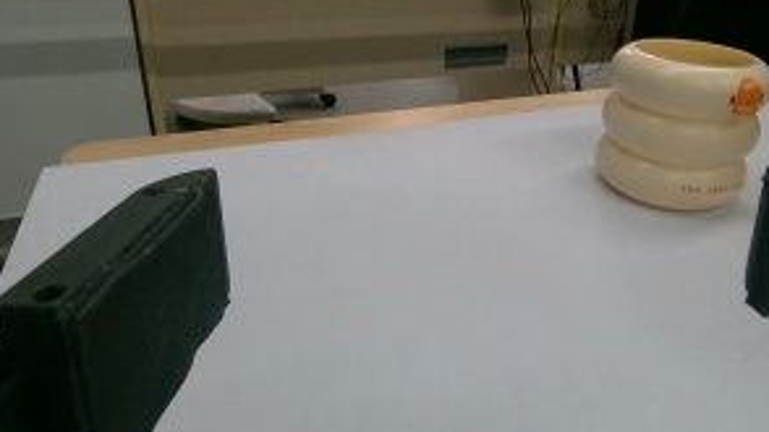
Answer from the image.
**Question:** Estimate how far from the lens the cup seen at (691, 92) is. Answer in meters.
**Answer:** 0.346 meters

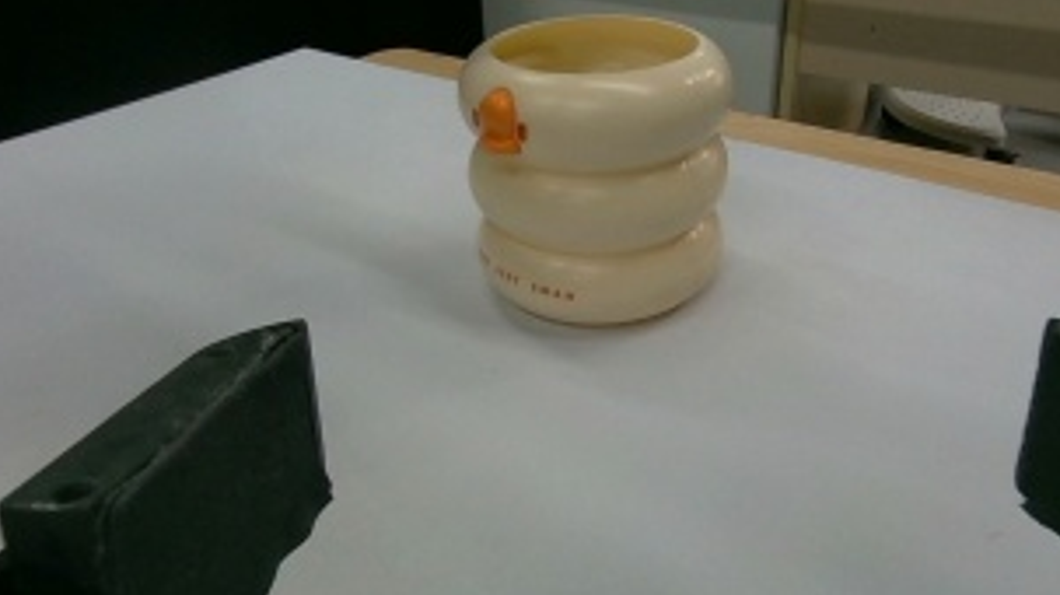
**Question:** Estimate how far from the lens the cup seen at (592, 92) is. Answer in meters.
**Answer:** 0.248 meters

